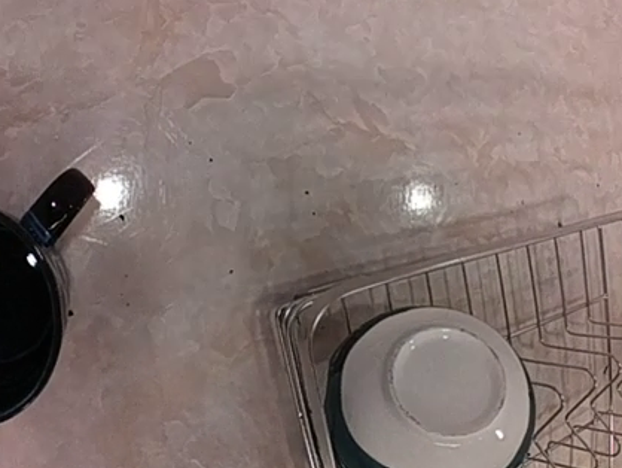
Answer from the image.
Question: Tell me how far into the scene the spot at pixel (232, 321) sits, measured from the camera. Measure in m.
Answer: Its depth is about 0.301 m.

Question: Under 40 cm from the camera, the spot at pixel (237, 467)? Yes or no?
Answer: yes

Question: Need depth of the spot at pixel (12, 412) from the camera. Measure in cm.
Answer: Around 18.0 cm.

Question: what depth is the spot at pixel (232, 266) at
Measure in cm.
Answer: About 30.1 cm from the camera.

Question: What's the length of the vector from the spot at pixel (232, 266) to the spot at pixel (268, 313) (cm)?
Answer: Best guess: 3.6 cm.

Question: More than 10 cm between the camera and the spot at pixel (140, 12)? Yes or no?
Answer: yes

